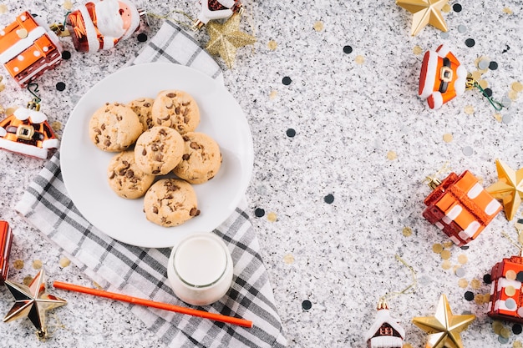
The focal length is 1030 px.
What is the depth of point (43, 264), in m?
1.059
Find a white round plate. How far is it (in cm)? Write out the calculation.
Pixel: (97, 161)
Endpoints: (65, 186), (246, 123)
Size in the image = √((246 − 65)² + (186 − 123)²) = 192 px
True size ≈ 19.4 cm
Distance = focal length × true size / size in the image = 1030 × 19.4 / 192 = 104.1 cm
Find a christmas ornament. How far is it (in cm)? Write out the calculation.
Pixel: (445, 78)
Endpoints: (421, 64), (500, 109)
Size in the image = √((500 − 421)² + (109 − 64)²) = 91 px
True size ≈ 9.4 cm
Distance = focal length × true size / size in the image = 1030 × 9.4 / 91 = 106.4 cm
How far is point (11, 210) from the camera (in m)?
1.066
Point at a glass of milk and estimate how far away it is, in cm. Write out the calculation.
Pixel: (200, 269)
Endpoints: (195, 305), (205, 233)
Size in the image = √((205 − 195)² + (305 − 233)²) = 73 px
True size ≈ 7.1 cm
Distance = focal length × true size / size in the image = 1030 × 7.1 / 73 = 100.2 cm
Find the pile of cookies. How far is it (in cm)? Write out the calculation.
Pixel: (157, 153)
Endpoints: (122, 103), (195, 215)
Size in the image = √((195 − 122)² + (215 − 103)²) = 134 px
True size ≈ 13.3 cm
Distance = focal length × true size / size in the image = 1030 × 13.3 / 134 = 102.2 cm
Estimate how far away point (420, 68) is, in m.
1.106
